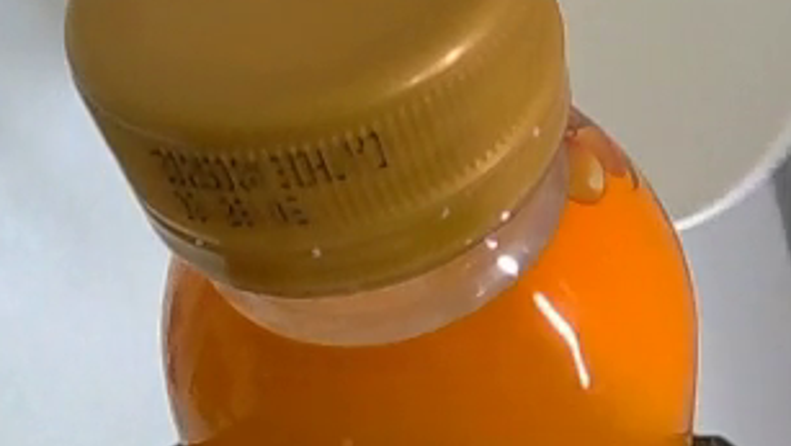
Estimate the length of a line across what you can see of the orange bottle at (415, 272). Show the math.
Physical size ≈ 5.7 cm
Edges: (165, 346), (654, 202)
Size in pixels = √((654 − 165)² + (346 − 202)²) = 510 px
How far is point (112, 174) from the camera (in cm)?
41.7
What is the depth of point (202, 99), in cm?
7.2
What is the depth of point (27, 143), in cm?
39.2
